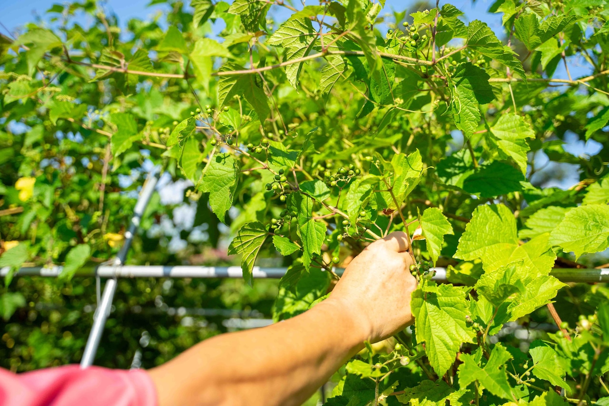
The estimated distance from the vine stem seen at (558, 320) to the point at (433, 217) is 20.0 centimeters.
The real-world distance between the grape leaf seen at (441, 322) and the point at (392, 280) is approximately 6.3 centimeters.
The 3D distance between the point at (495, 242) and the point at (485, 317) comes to 11.6 centimeters.
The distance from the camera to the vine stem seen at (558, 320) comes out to 60.5 centimeters.
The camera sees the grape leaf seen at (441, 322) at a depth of 52.7 centimeters.
